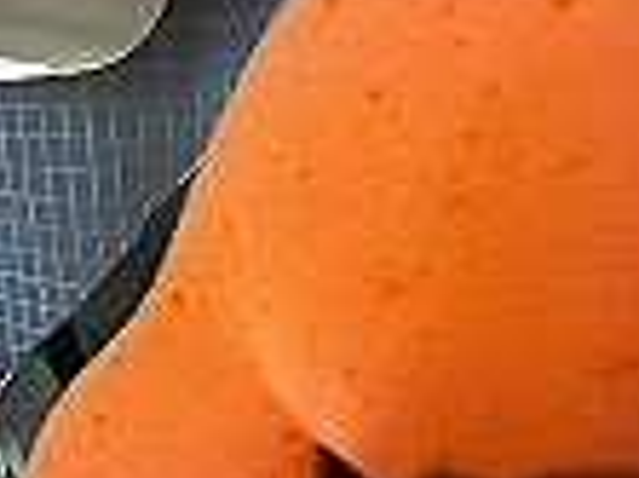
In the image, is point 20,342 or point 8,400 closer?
point 8,400

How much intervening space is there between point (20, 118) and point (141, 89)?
0.919 ft

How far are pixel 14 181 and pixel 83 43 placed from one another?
37.3cm

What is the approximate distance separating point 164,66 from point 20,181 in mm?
390

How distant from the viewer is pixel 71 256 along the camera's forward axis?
856 mm

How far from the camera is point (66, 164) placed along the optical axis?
2.663 ft

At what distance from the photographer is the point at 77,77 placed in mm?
758

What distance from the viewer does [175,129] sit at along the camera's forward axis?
27.95 inches

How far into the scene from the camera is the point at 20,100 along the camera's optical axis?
2.685ft

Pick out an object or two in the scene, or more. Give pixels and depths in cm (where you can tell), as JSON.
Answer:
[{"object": "blue tiled floor", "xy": [43, 169], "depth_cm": 83.6}, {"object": "sponge", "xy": [486, 227]}]

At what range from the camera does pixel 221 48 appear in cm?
65.1

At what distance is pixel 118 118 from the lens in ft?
2.45

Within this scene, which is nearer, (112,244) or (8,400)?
(8,400)

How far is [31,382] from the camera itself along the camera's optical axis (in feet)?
1.72

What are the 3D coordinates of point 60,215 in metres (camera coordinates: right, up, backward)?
(-0.453, 0.040, -0.844)

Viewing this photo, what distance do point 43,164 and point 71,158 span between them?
7.4 centimetres

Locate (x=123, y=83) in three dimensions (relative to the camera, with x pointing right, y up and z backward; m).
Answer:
(-0.293, 0.233, -0.727)
